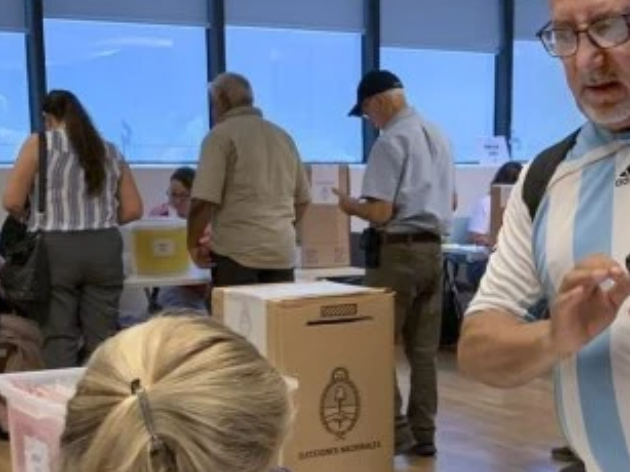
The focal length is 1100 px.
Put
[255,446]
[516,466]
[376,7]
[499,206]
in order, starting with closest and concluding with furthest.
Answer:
[255,446], [516,466], [499,206], [376,7]

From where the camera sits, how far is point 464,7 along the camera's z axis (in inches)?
362

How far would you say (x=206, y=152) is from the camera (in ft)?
15.7

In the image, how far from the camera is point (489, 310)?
1474 millimetres

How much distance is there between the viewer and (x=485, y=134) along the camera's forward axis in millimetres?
9499

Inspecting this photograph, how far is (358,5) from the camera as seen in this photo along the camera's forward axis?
344 inches

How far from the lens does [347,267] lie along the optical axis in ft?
20.1

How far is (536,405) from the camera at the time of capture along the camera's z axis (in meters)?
5.68

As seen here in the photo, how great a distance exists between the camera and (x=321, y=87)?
29.0 ft

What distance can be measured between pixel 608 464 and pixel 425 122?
11.5ft

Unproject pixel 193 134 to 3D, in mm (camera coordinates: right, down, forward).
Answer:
(-885, -747, 8322)

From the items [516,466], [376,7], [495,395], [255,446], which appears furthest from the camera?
[376,7]

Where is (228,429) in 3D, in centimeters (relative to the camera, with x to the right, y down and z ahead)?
(-8, 18, 104)

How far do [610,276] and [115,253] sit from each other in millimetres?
3870

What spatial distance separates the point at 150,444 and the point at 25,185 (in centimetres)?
394

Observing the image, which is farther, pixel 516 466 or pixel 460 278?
pixel 460 278

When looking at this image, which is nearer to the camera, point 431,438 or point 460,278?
point 431,438

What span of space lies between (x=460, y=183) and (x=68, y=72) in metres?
3.13

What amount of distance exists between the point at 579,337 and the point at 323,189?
4753 millimetres

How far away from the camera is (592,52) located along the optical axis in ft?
4.47

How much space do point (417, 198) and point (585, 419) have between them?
11.1 feet

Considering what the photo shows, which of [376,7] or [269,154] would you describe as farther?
[376,7]

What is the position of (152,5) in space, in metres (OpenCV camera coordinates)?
(-1.14, -1.63, 8.06)
